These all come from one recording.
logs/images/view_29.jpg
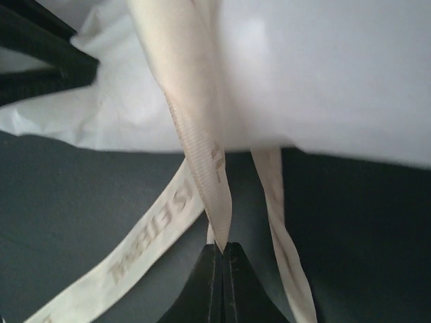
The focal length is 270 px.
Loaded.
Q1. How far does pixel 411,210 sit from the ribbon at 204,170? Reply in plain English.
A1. roughly 8.4 centimetres

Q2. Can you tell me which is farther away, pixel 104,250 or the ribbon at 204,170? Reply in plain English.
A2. Farther: pixel 104,250

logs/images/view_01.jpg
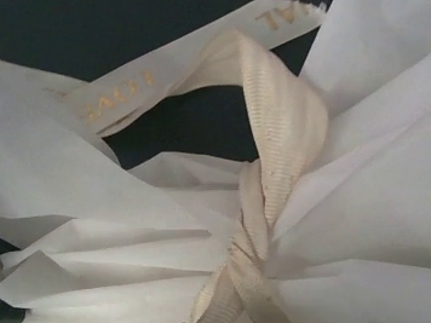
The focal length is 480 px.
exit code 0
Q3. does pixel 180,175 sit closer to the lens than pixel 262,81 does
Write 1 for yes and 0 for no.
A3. 0

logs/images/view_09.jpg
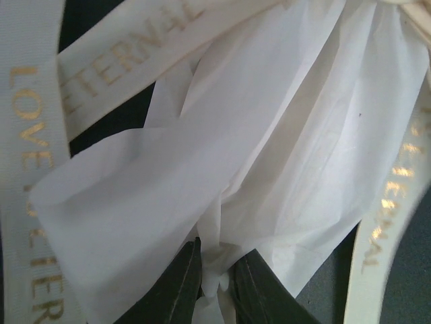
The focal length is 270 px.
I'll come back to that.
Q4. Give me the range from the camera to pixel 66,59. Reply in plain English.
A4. Somewhere near 9.5 centimetres.

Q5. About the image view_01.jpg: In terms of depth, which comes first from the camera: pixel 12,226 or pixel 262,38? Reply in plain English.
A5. It's pixel 12,226.

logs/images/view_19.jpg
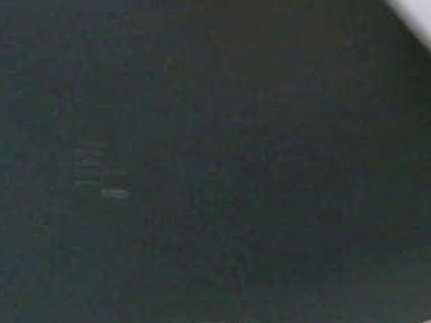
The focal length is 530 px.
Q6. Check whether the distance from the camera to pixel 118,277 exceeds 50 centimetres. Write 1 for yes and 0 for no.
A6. 0

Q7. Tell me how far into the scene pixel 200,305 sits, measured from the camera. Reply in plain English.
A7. Roughly 29.3 centimetres.

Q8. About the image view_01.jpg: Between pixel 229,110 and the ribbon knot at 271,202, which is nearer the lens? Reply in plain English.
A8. The ribbon knot at 271,202 is nearer the lens.

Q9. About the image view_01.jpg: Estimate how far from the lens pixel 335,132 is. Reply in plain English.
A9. 13.9 centimetres, roughly.

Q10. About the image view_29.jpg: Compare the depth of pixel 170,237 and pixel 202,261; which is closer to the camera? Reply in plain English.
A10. Pixel 202,261.

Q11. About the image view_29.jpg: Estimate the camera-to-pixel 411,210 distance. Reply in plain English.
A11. 10.7 centimetres from the camera.

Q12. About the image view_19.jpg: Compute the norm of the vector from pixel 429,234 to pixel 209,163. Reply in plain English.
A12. Around 13.4 centimetres, point to point.

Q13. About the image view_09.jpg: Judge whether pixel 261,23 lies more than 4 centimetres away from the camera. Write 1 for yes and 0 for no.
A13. 1

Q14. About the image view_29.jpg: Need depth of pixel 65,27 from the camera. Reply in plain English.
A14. Depth: 12.8 centimetres.

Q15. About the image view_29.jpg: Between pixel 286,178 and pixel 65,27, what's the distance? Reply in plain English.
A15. Straight line: 12.6 centimetres.

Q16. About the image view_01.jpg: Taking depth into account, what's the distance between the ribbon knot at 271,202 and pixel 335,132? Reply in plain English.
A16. Straight line: 3.1 centimetres.

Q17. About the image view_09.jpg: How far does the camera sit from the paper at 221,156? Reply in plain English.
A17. About 9.5 centimetres.

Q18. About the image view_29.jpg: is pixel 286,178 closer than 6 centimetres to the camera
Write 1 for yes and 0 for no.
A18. 0

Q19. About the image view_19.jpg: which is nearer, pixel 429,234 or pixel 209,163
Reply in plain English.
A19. Pixel 429,234 is nearer.

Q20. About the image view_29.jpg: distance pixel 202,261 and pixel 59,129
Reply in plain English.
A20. It comes to 11.2 centimetres.

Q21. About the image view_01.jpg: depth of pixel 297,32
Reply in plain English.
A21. I'd say 18.0 centimetres.

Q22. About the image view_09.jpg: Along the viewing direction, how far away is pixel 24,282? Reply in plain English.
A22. 9.1 centimetres.

